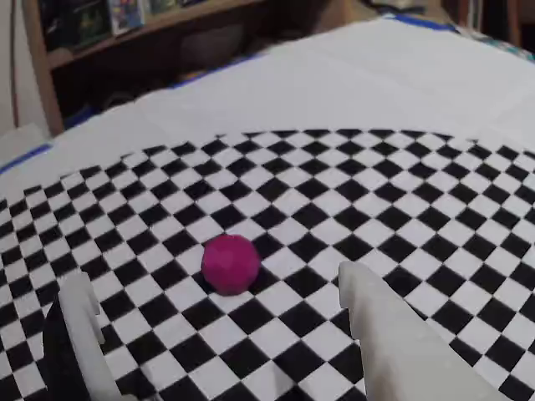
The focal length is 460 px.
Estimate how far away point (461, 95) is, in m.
0.454
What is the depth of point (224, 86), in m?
0.491
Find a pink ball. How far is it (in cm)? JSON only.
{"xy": [231, 261], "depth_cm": 24.8}
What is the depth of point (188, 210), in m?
0.324
